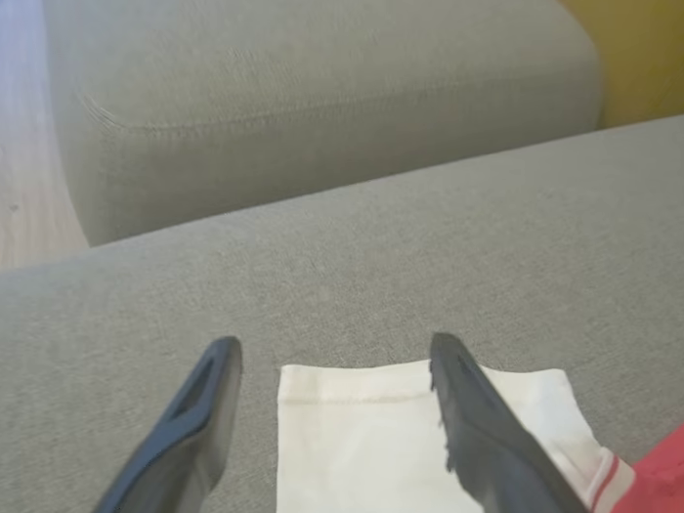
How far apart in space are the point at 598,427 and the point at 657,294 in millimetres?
97

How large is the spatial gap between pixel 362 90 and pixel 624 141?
21.5 cm

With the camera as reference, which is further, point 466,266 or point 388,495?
point 466,266

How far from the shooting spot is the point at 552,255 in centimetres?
27.8

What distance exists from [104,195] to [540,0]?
510 millimetres

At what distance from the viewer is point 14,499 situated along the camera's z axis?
17.1cm

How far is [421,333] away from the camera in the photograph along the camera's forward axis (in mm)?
234

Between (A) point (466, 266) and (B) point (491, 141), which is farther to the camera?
(B) point (491, 141)

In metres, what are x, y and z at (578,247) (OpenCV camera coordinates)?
(0.139, -0.005, 0.283)

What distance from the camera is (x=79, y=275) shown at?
0.842 ft

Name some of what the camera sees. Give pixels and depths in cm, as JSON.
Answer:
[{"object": "white sleeve", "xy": [372, 483], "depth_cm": 18.3}]

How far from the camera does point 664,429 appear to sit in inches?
8.28

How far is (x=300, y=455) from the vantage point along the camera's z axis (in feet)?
0.62

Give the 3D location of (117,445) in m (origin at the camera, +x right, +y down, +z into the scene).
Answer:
(-0.093, 0.078, 0.188)

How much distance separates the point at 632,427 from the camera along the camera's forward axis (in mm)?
209

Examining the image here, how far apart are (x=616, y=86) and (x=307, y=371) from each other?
55.4cm

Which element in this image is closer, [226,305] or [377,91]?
[226,305]

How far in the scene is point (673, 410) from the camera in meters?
0.22
